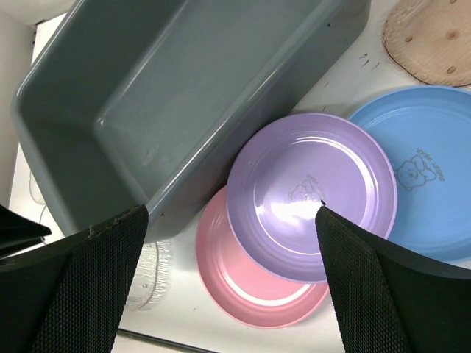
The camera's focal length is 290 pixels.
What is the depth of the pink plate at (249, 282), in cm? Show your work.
True size ~ 18.4 cm
Edge pixels: (199, 224), (299, 321)
Apparent size = sqrt((299 - 199)**2 + (321 - 224)**2) = 139 px
Distance from the camera = focal length * true size / apparent size = 290 * 18.4 / 139 = 38.4 cm
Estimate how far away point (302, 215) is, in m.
0.355
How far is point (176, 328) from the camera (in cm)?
44.2
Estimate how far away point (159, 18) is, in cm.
54.2
